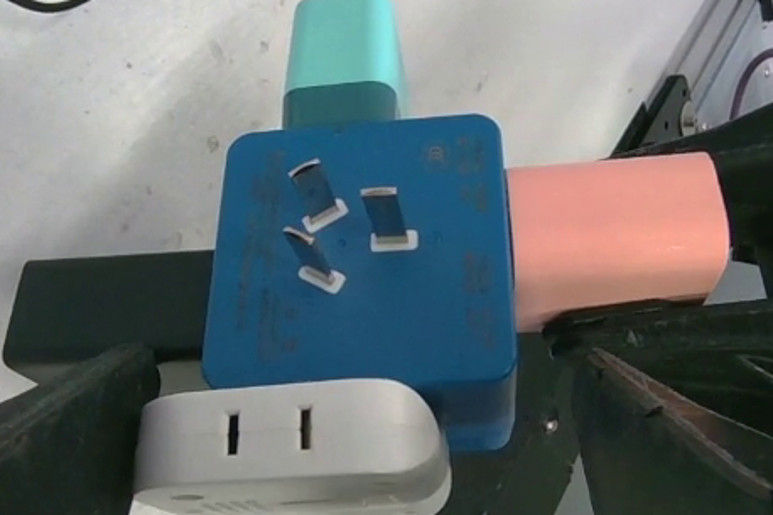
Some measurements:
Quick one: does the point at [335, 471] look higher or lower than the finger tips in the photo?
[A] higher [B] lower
[B]
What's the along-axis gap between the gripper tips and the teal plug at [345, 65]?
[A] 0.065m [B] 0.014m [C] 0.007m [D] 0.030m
[A]
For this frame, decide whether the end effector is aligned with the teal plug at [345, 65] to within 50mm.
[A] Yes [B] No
[A]
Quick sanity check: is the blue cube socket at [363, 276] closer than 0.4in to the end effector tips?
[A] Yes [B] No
[B]
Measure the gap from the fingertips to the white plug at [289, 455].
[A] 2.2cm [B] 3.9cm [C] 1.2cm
[B]
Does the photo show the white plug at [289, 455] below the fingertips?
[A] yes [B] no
[A]
